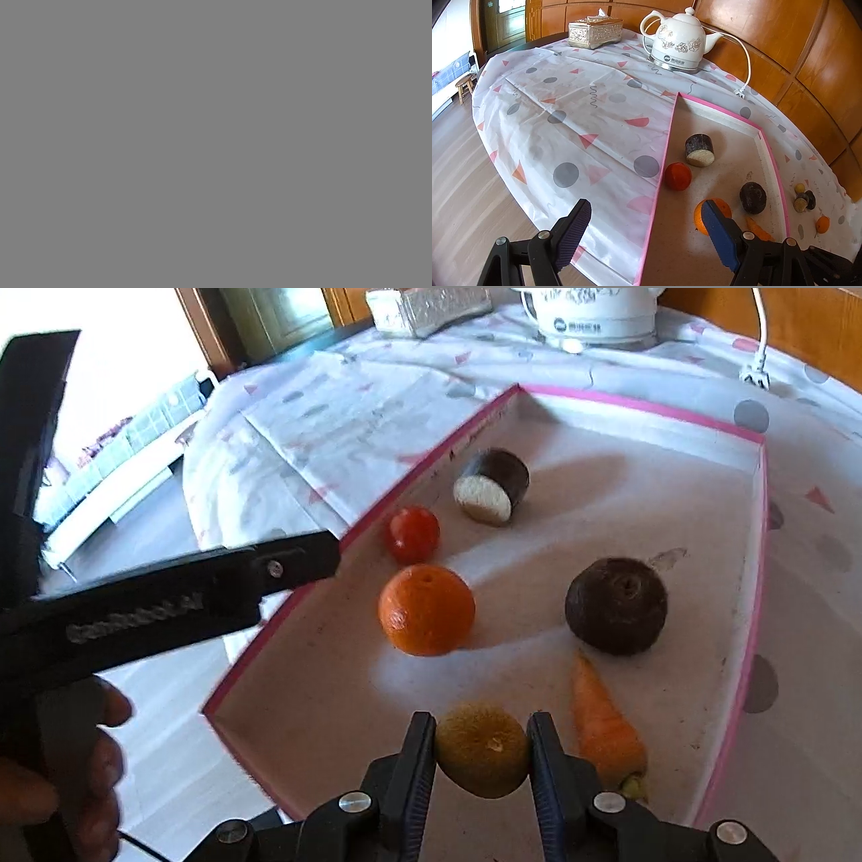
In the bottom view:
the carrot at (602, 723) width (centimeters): 2.0
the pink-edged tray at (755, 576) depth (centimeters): 14.6
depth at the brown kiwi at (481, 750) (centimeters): 10.0
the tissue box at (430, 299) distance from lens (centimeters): 47.4
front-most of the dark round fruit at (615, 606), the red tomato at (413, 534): dark round fruit
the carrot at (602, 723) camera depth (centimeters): 13.4
